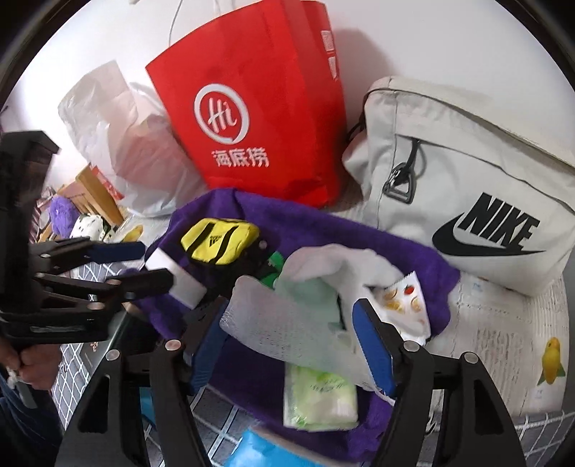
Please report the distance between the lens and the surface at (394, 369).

The depth is 0.063 meters.

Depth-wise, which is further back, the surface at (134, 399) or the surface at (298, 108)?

The surface at (298, 108) is more distant.

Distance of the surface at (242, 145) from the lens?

Around 0.250 meters.

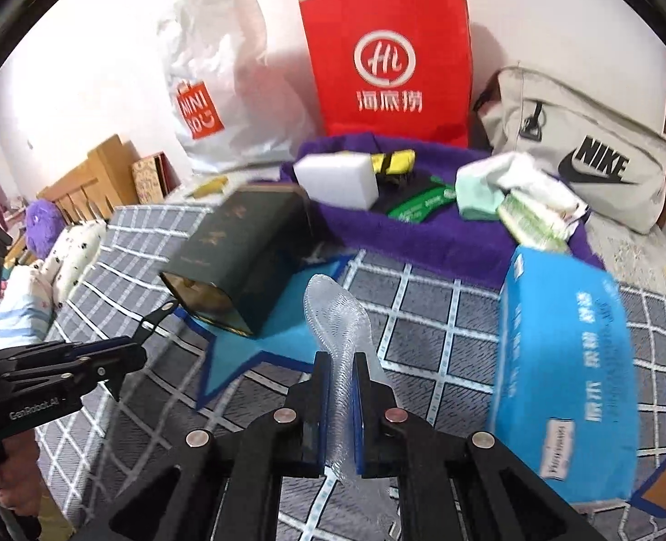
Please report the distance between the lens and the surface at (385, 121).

The depth is 0.368 meters.

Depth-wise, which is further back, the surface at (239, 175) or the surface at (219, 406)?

The surface at (239, 175) is more distant.

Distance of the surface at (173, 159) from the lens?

Around 0.689 meters.

